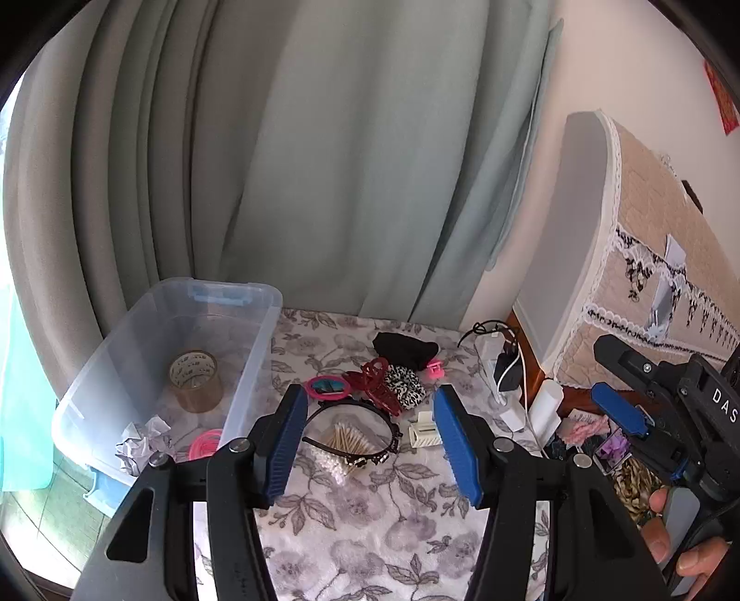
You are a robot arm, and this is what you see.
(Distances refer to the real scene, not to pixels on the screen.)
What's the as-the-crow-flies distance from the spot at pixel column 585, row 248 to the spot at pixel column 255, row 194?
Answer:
about 55.4 centimeters
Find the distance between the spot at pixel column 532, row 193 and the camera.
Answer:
about 45.2 centimeters
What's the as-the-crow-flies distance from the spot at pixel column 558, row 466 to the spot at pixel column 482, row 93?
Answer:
about 50.2 centimeters
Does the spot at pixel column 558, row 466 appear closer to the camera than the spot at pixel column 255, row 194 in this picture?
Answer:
yes
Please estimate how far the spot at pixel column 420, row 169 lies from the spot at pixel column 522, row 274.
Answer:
about 33.5 centimeters
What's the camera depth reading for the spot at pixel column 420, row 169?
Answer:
about 39.5 centimeters
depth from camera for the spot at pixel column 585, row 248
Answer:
about 34.6 centimeters
